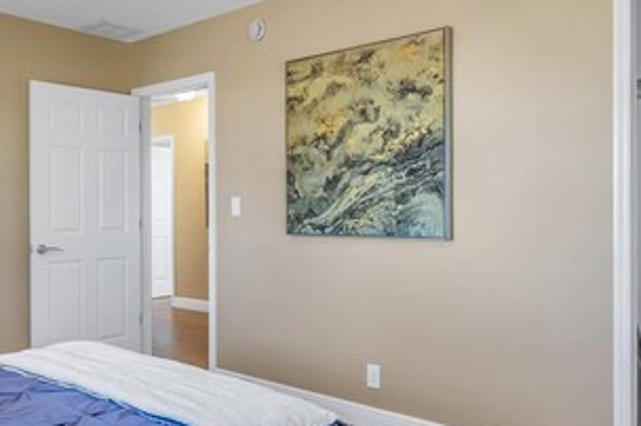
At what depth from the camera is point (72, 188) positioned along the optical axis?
444cm

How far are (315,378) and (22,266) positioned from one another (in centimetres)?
211

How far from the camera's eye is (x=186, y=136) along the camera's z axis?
26.2 feet

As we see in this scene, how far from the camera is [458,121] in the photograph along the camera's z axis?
10.5 ft

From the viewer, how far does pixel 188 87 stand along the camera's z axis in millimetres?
4561

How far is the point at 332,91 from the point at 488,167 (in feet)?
3.42

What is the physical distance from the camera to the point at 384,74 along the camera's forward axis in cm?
346

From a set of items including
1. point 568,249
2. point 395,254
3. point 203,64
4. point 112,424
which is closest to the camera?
point 112,424

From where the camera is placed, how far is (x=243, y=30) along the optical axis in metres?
4.19

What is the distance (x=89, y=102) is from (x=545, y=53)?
3.10m

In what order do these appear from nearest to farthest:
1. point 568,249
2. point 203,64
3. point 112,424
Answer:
point 112,424 < point 568,249 < point 203,64

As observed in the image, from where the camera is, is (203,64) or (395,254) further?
(203,64)

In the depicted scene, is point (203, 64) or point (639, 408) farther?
point (203, 64)

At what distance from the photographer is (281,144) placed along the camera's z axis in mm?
3985

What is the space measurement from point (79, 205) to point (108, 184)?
0.93 ft

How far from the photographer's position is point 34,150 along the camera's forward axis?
4252mm

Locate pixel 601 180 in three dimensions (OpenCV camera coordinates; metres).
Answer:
(1.16, -0.13, 2.74)

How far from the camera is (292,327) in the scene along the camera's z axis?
12.8ft

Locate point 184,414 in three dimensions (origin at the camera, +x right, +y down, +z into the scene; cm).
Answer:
(-37, 54, 171)

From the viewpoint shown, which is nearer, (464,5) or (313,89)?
(464,5)

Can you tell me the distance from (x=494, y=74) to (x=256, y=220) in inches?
68.7

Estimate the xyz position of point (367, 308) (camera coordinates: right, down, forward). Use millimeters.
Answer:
(256, 530, 3548)

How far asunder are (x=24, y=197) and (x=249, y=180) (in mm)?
1537
